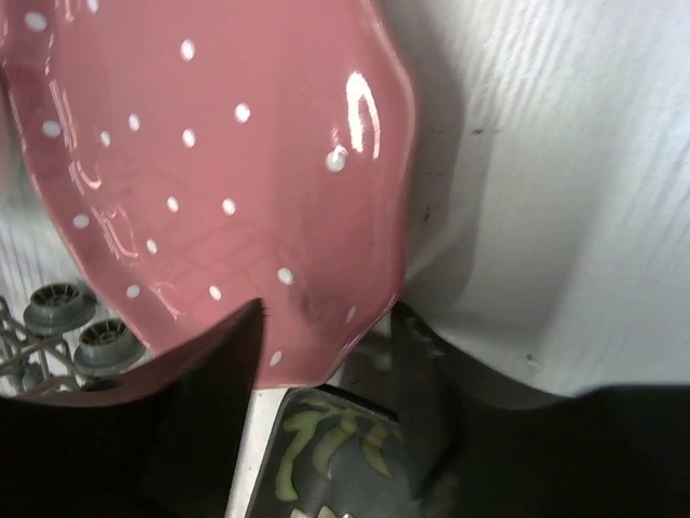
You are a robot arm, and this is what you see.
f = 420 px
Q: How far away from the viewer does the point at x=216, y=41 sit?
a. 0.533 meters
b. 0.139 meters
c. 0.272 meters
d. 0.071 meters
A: b
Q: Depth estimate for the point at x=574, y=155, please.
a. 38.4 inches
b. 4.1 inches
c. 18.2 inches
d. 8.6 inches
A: b
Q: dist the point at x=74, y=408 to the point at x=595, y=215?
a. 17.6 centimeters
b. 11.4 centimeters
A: b
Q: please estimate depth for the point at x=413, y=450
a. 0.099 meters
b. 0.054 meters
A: a
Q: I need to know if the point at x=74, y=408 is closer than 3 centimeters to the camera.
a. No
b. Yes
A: a
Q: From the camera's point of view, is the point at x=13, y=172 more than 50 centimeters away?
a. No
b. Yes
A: a
